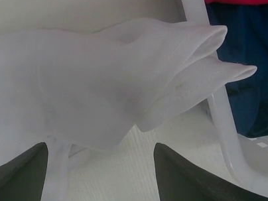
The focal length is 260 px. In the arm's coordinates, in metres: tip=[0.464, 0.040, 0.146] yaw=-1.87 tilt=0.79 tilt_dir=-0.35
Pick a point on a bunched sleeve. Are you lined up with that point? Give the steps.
Bunched sleeve: pixel (180, 72)
Spot straight below the gripper: (96, 140)
Offset right in the image ~ 0.044 m
Offset up in the image ~ 0.045 m
Image right, in the arm's axes = (cos(yaw), sin(yaw)) = (cos(-1.87), sin(-1.87)) = (-0.295, -0.956)
Image up, in the arm's axes = (-sin(yaw), cos(yaw)) = (0.956, -0.295)
Move = offset right * image right + offset up * image up = 0.044 * (-0.295, -0.956) + 0.045 * (0.956, -0.295) = (0.030, -0.055) m
Goal = tip + move = (0.464, 0.040) + (0.030, -0.055) = (0.494, -0.015) m
Length of the move = sqrt(0.030**2 + (-0.055)**2) = 0.063 m
Lined up (within 0.02 m)? 0.063 >= 0.02, so no
